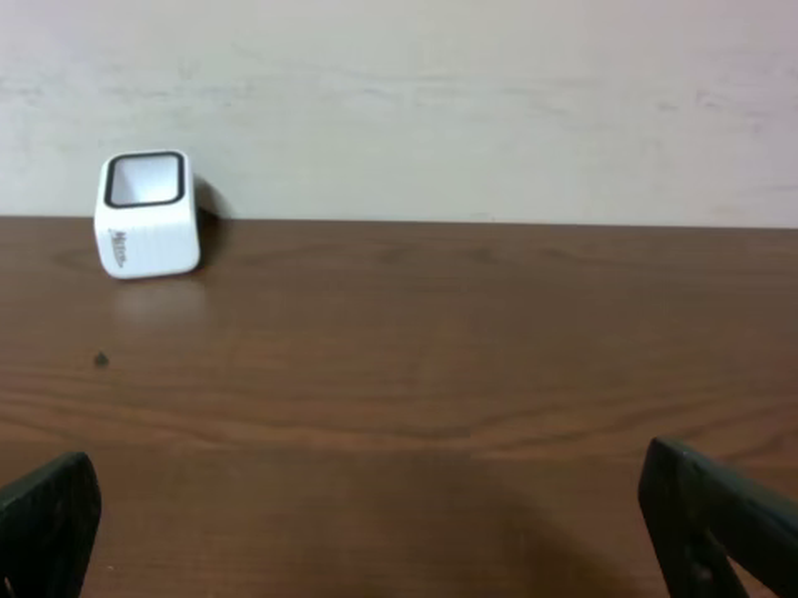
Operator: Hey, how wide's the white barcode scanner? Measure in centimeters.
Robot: 8.6
